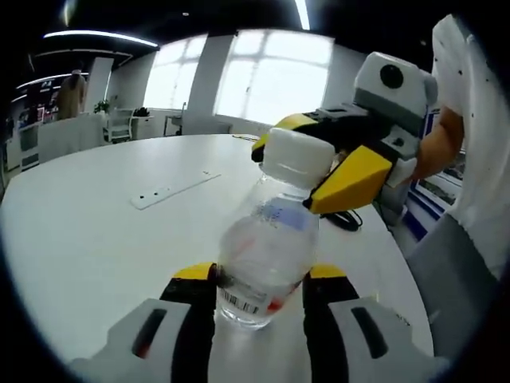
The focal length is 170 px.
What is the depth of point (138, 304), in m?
0.108
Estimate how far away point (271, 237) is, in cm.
7.6
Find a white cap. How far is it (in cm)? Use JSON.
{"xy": [298, 159], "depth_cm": 7.0}
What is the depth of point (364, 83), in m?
0.109
